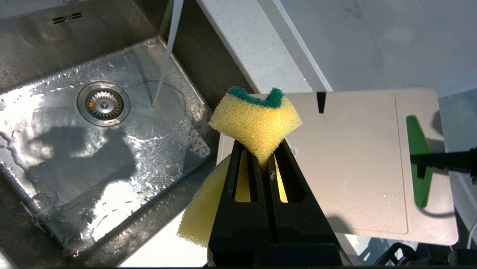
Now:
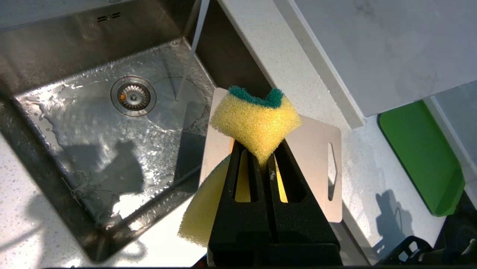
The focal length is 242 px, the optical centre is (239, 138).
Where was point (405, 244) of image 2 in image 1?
[391, 251]
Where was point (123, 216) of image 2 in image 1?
[96, 239]
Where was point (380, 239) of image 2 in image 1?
[366, 247]
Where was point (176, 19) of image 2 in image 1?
[149, 18]
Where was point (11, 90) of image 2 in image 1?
out of view
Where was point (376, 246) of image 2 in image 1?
[362, 254]
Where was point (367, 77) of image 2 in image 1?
[355, 82]
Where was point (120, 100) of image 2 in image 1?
[89, 109]
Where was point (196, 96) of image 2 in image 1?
[174, 101]
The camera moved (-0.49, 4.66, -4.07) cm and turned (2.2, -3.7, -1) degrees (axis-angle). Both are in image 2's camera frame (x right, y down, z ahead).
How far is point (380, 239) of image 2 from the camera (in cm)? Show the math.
In image 1: (366, 247)
Lens distortion: small
With the camera's turn undone = (366, 247) rotated by (-2.2, 3.7, 1) degrees = (387, 265)
Parallax in y = 265 - 239 = 26 px
Pixels from centre = 265 - 138 = 127 px
Depth = (focal length · move down - pixels from centre · move ahead) / parallax = (242 · 4.66 - 127 · (-4.07)) / 26 = (1127.72 - (-516.89)) / 26 = 1644.61 / 26 = 63.3 cm
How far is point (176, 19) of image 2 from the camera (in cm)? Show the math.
In image 1: (149, 18)
Lens distortion: small
With the camera's turn undone = (149, 18) rotated by (-2.2, 3.7, 1) degrees = (170, 30)
Parallax in y = 30 - 19 = 11 px
Pixels from centre = 30 - 138 = -108 px
Depth = (focal length · move down - pixels from centre · move ahead) / parallax = (242 · 4.66 - (-108) · (-4.07)) / 11 = (1127.72 - 439.56) / 11 = 688.16 / 11 = 62.6 cm
